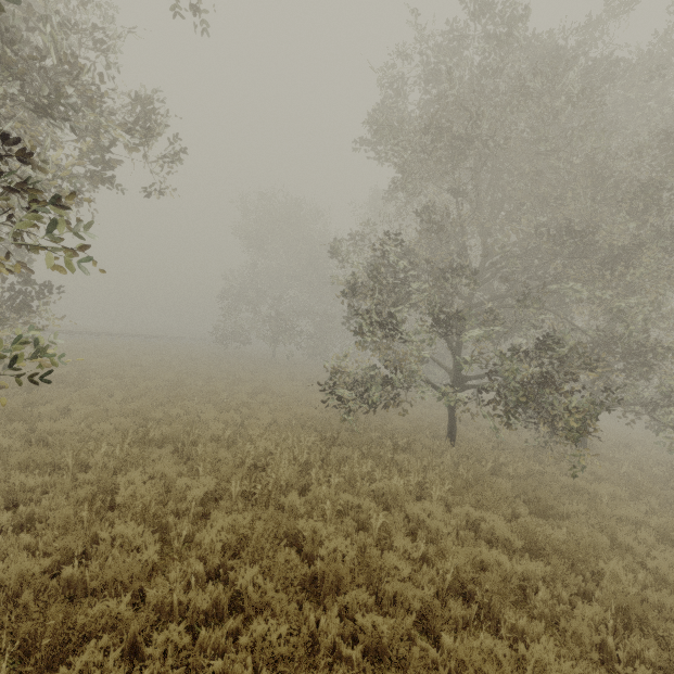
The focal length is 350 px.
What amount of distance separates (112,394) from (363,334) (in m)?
10.8

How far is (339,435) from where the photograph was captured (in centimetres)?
1164

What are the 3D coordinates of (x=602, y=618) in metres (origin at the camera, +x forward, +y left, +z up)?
(4.88, -3.71, -3.93)

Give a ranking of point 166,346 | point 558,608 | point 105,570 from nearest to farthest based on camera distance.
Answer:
point 105,570 < point 558,608 < point 166,346

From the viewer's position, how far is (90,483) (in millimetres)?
6185

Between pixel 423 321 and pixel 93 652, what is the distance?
30.5ft

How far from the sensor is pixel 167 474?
710 cm

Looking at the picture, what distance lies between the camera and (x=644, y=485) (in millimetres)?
10258

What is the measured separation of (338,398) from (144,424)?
19.7 ft

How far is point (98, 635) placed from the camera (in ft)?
11.7

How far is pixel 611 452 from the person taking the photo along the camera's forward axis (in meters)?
14.5

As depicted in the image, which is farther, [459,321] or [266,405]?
[266,405]

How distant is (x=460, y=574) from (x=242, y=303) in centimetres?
3159

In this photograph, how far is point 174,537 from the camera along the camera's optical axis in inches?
224

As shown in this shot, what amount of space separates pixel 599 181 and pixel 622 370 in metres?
5.96

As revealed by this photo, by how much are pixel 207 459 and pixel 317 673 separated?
4660 mm

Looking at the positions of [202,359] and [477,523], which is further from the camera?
[202,359]

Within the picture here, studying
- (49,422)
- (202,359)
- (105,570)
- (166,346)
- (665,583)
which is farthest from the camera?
(166,346)

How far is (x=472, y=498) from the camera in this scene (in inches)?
319

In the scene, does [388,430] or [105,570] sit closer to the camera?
[105,570]

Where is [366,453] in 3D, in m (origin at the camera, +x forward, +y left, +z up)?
(10.16, -0.85, -3.40)

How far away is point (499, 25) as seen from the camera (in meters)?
9.29

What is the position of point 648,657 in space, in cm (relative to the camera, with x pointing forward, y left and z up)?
(441, -392, -403)
